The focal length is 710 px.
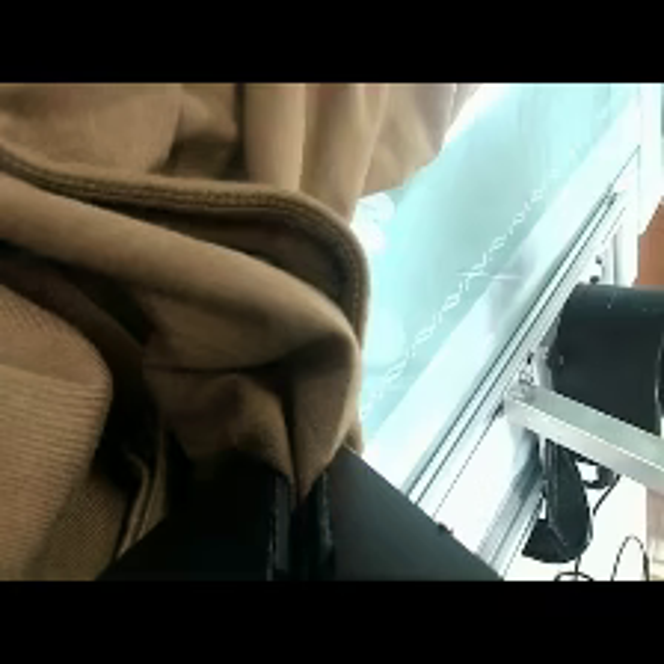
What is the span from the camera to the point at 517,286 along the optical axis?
0.489 m

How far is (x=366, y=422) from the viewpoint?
35.1 centimetres

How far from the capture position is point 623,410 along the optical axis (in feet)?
1.552

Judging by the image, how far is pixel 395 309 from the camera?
1.180ft

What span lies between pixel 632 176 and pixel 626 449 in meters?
0.380

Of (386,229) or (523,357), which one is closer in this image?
(386,229)

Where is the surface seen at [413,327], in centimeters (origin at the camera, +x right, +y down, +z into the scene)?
(5.5, -0.8, 37.7)

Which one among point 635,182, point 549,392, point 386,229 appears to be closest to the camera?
point 386,229

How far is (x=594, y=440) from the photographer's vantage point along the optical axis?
16.69 inches

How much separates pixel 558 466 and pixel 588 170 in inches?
9.48

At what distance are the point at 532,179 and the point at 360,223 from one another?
0.213 metres

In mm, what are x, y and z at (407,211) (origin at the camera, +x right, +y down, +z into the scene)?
(49, -66, 357)

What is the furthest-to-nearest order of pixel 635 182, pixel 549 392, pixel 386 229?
pixel 635 182 > pixel 549 392 > pixel 386 229

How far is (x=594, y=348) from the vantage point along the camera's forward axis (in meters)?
0.490

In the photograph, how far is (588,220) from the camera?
0.597 m

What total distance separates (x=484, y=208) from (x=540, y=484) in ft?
0.812

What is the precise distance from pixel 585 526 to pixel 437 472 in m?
0.230

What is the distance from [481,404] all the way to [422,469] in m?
0.071

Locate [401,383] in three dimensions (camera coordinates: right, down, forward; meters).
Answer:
(0.049, 0.021, 0.375)

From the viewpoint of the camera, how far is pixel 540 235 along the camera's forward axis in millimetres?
513

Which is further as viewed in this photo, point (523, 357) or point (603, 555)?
point (603, 555)

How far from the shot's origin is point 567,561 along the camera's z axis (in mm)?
571

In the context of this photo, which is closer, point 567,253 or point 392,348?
point 392,348
